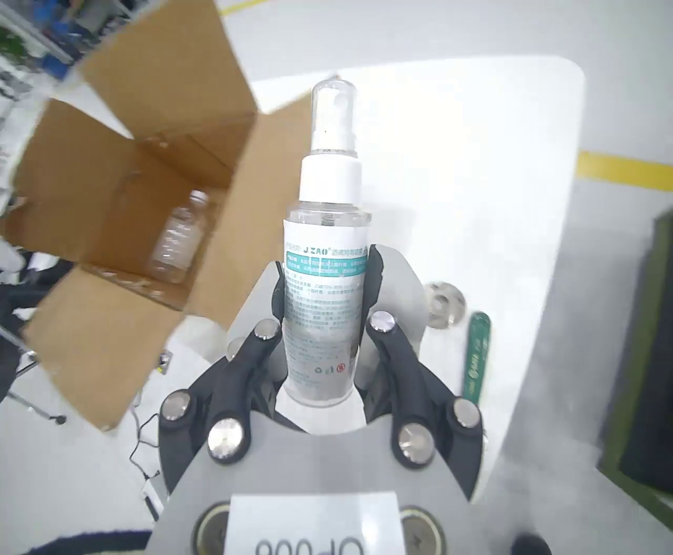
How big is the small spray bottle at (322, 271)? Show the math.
True size ≈ 14.1 cm
Opposite edges: (309, 405), (341, 80)
Apparent size = √((341 − 309)² + (405 − 80)²) = 327 px
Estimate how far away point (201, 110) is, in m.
0.32
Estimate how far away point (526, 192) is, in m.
0.29
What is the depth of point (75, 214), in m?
0.38
